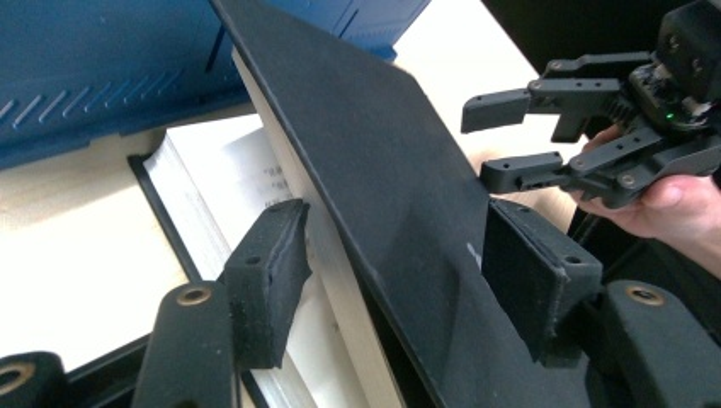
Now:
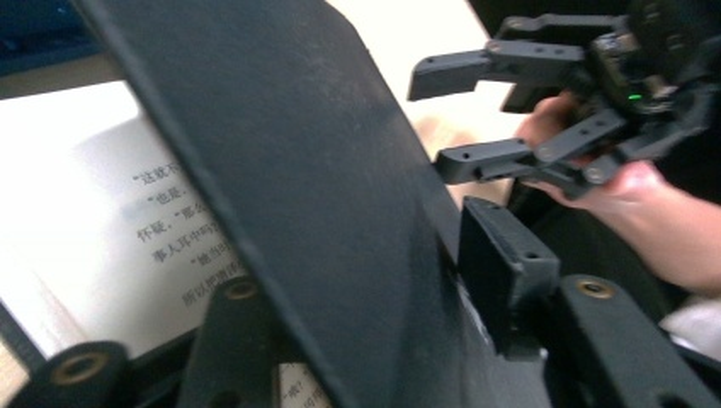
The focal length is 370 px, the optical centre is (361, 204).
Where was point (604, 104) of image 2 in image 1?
[643, 124]
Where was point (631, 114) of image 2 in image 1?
[672, 132]
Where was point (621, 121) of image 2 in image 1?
[659, 138]
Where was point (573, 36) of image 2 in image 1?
[613, 71]
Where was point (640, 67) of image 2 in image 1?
[677, 91]
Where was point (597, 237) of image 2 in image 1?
[684, 276]
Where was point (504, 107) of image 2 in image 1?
[554, 138]
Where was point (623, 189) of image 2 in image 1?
[669, 200]
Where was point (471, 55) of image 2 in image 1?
[516, 92]
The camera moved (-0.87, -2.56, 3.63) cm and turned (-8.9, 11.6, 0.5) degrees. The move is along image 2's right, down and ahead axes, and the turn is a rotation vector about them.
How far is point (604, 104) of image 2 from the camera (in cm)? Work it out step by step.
In image 1: (643, 124)
Lens distortion: small
Corrected for the turn = (643, 124) rotated by (8.9, -11.6, -0.5) degrees = (547, 73)
Disparity in x = 547 - 604 = -57 px
Pixels from centre = 547 - 361 = 186 px
Depth = (focal length * move right - pixels from centre * move ahead) / disparity = (370 * (-0.87) - 186 * 3.63) / (-57) = (-321.9 - 675.18) / (-57) = -997.08 / (-57) = 17.5 cm
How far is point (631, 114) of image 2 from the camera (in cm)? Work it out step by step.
In image 1: (672, 132)
Lens distortion: small
Corrected for the turn = (672, 132) rotated by (8.9, -11.6, -0.5) degrees = (570, 82)
Disparity in x = 570 - 631 = -61 px
Pixels from centre = 570 - 361 = 209 px
Depth = (focal length * move right - pixels from centre * move ahead) / disparity = (370 * (-0.87) - 209 * 3.63) / (-61) = (-321.9 - 758.67) / (-61) = -1080.57 / (-61) = 17.7 cm
